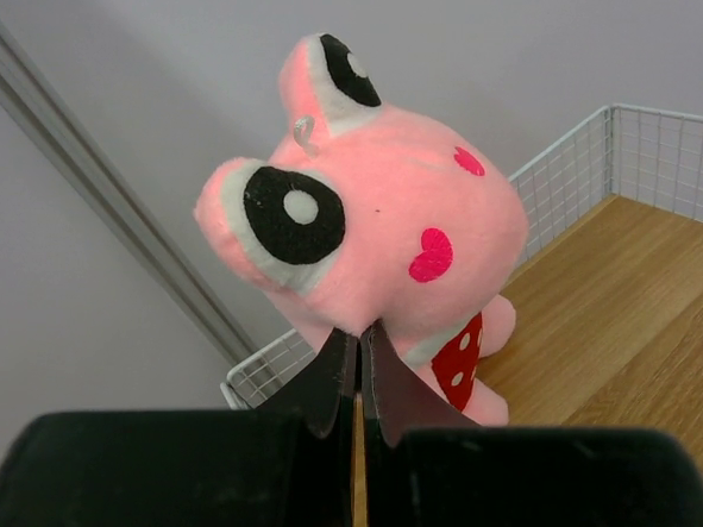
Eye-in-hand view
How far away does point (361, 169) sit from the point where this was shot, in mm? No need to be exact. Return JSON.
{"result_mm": 137}
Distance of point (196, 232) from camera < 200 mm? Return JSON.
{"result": false}
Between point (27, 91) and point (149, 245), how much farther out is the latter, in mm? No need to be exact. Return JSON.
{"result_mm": 108}
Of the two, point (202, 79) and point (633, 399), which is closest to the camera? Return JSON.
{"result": "point (633, 399)"}
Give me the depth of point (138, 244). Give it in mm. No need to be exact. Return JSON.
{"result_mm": 488}
